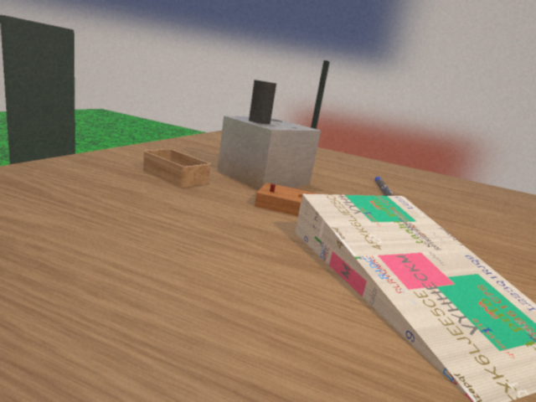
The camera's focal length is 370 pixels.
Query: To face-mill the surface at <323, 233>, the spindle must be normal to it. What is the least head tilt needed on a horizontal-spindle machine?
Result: 0°
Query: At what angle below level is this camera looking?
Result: 18°
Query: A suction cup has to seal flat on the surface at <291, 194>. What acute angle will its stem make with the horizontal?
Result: 90°
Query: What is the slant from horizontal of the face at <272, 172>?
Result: 90°
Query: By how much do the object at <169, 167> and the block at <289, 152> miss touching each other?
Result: 37mm
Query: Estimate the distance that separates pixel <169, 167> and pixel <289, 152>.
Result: 130mm
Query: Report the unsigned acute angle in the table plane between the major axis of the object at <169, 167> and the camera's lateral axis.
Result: 37°
